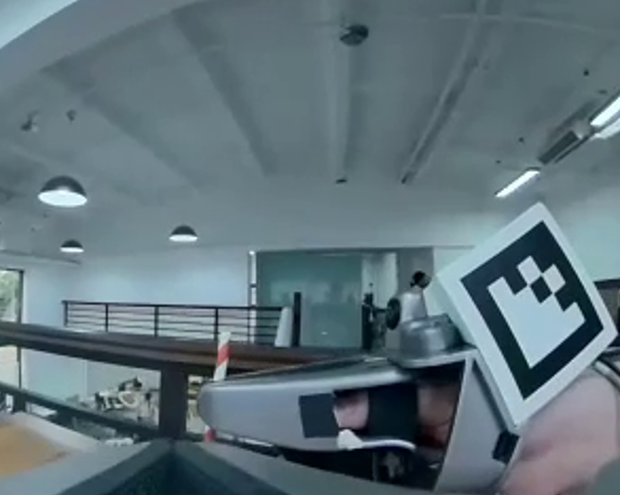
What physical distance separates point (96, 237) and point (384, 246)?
606.9cm

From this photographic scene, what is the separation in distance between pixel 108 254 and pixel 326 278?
4761 millimetres

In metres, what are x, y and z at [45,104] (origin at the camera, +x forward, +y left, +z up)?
(2.769, 2.889, 1.868)

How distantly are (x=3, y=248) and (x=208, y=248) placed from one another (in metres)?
4.017

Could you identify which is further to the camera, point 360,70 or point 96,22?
point 360,70

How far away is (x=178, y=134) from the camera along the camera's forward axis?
14.069 ft

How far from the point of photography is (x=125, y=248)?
6.089 metres

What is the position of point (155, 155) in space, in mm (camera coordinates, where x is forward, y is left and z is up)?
(4583, 2300, 1533)

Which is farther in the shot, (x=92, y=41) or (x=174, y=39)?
(x=174, y=39)

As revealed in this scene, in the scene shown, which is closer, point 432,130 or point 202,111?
point 202,111

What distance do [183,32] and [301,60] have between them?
4.141ft

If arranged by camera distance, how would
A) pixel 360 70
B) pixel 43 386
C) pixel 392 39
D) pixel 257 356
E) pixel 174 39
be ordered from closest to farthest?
pixel 257 356 → pixel 174 39 → pixel 392 39 → pixel 360 70 → pixel 43 386

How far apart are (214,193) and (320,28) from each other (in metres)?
4.145

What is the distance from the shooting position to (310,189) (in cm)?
652.6

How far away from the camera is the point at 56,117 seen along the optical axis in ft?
9.975

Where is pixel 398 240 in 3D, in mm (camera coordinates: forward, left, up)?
(6524, -1688, 151)

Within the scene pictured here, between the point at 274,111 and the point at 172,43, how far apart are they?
1.691 metres

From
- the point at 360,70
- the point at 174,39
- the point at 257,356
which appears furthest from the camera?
the point at 360,70

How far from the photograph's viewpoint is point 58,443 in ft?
1.511

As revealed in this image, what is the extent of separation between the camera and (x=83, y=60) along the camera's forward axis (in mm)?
2486

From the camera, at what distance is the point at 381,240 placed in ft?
21.377

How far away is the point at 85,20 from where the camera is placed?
2.835ft

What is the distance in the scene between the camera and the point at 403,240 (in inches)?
257.18
